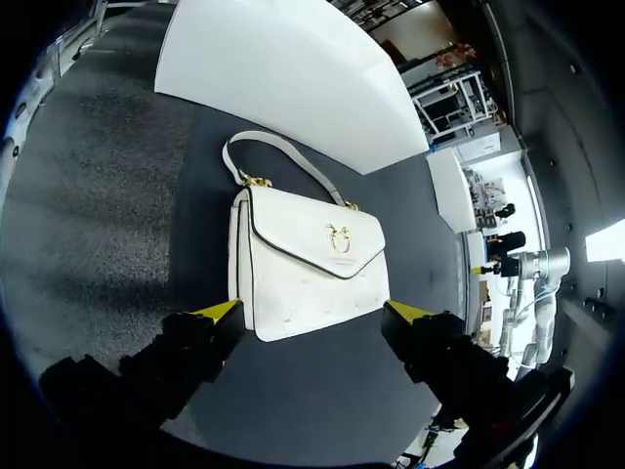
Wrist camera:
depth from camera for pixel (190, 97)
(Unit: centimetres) The camera is 17.3 cm from pixel (190, 97).
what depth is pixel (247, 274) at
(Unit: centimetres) Around 14.5 cm.
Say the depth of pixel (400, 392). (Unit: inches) Roughly 14.7 in.
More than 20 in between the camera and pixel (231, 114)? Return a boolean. false
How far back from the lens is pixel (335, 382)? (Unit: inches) 10.1 in from the camera.
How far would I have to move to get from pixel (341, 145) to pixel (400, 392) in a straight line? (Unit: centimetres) ~57.4 cm
